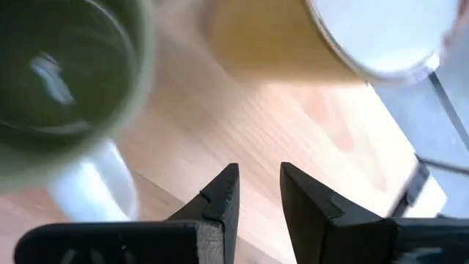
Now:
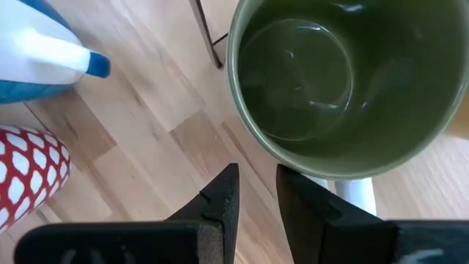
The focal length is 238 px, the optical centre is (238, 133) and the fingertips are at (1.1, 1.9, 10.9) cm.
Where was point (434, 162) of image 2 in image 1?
[256, 110]
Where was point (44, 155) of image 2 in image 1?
out of view
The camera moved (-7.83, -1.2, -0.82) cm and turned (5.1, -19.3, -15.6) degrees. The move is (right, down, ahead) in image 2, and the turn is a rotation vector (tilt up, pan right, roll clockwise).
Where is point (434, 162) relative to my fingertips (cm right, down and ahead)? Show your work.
In image 1: (256, 110)
Lens distortion: small
Corrected for the turn = (256, 110) rotated by (-5.1, 19.3, 15.6) degrees = (344, 148)
Shift in x = 344 - 434 = -90 px
Pixels from centre = 344 - 238 = 106 px
Depth = (focal length * move right - pixels from centre * move ahead) / shift = (238 * (-7.83) - 106 * (-0.82)) / (-90) = (-1863.54 - (-86.92)) / (-90) = -1776.62 / (-90) = 19.7 cm
Right of the camera: about 16.5 cm
Down from the camera: about 2.5 cm
From the fingertips = (right, down, depth) - fingertips = (16.5, 2.5, 19.7) - (1.1, 1.9, 10.9) = (15.4, 0.6, 8.8) cm
Would closing now pinch that exact spot? no
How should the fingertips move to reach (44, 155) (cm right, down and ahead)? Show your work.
In image 1: out of view, so can't triangulate
Estimated depth: about 18.0 cm
Right of the camera: about -14.9 cm
Down from the camera: about 1.7 cm
From the fingertips = (right, down, depth) - fingertips = (-14.9, 1.7, 18.0) - (1.1, 1.9, 10.9) = (-16.0, -0.2, 7.1) cm
Would closing now pinch that exact spot? no
